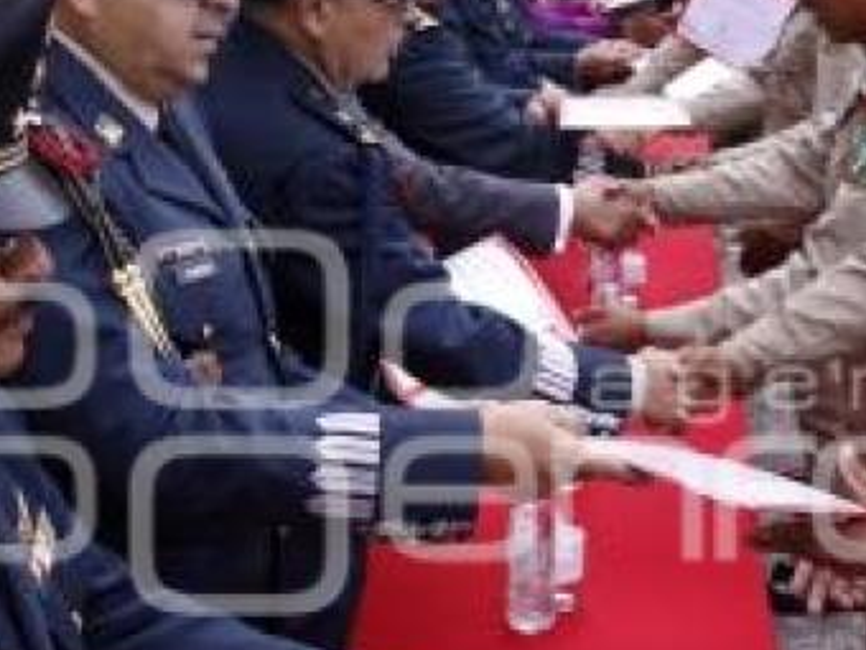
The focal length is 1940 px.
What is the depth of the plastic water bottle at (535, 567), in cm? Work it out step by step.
Edges: (533, 500), (533, 635)
Physical span ~ 22.0 cm
Span in the image = 635 - 500 = 135 px
Distance = focal length * physical span / span in the image = 1940 * 22.0 / 135 = 316.1 cm
